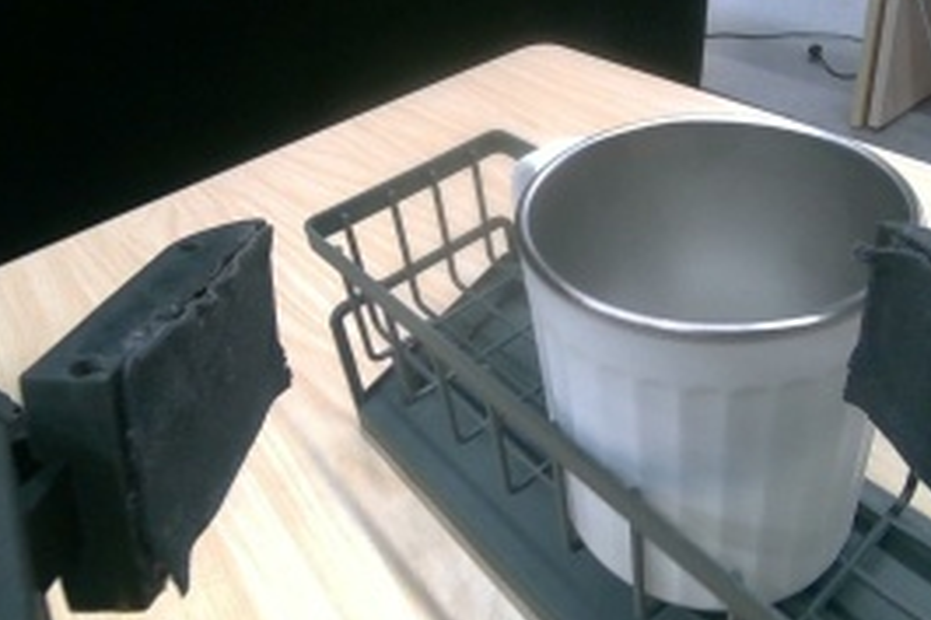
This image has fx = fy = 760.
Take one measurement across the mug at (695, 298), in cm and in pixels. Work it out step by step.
True size ≈ 10.0 cm
Edge pixels: (652, 505), (733, 118)
Size in the image = √((733 - 652)² + (505 - 118)²) = 395 px
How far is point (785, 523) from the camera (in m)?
0.166
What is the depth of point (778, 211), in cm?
20.4
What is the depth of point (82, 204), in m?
0.847
